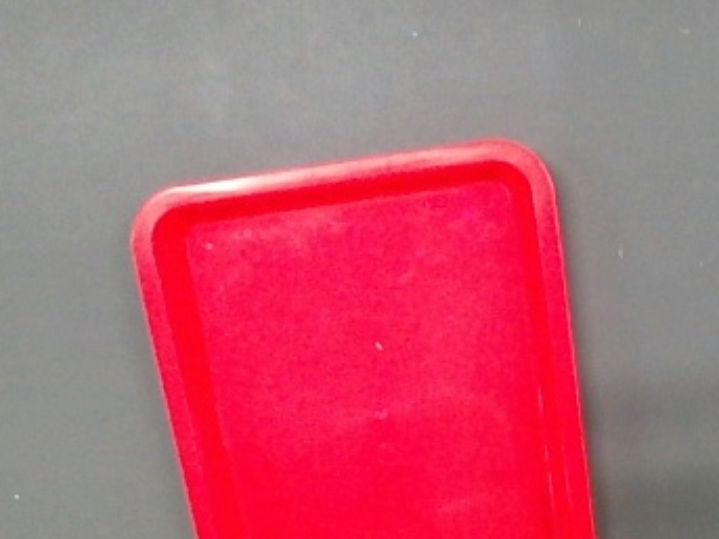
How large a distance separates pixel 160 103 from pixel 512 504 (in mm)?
349

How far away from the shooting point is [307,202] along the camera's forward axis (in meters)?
0.538

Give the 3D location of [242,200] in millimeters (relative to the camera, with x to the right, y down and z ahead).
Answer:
(-71, -42, 531)

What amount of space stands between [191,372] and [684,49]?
0.376m

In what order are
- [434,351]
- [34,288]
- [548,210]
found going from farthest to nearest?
1. [34,288]
2. [434,351]
3. [548,210]

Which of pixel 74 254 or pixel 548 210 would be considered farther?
pixel 74 254

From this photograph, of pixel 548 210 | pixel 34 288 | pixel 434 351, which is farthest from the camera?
pixel 34 288

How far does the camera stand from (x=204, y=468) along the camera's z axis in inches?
21.62

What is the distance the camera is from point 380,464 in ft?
1.808

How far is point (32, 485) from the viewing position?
58.9 cm

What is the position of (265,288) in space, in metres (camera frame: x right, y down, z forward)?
(-0.060, 0.014, 0.551)

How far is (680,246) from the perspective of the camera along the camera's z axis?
0.511m

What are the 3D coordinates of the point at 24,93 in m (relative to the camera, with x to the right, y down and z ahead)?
(-0.208, -0.109, 0.563)

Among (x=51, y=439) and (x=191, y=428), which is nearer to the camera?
(x=191, y=428)

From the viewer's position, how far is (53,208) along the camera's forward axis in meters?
0.568

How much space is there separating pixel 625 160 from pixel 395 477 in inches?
10.26

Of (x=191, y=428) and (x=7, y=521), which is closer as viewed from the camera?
(x=191, y=428)

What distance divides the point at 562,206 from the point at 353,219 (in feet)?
0.444

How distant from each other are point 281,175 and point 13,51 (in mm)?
188

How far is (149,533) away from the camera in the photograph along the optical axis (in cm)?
58.1

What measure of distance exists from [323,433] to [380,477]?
0.049 metres

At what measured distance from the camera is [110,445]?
0.579 meters

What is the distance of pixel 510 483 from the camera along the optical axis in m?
0.539
